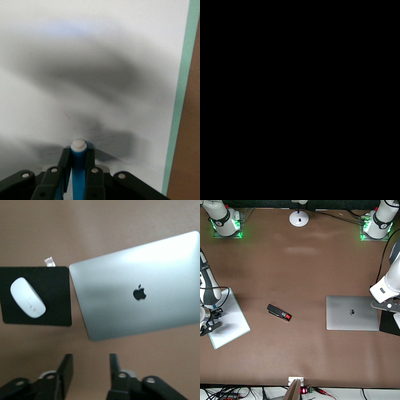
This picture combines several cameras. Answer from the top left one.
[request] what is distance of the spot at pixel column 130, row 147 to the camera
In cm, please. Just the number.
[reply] 15.9
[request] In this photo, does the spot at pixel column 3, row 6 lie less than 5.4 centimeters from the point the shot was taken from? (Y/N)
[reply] N
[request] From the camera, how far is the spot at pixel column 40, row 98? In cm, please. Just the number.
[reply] 14.5
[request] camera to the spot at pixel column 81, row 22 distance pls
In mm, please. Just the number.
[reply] 126
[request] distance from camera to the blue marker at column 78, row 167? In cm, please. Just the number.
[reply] 14.9
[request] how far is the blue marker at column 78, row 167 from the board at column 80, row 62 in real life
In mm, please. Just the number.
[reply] 95
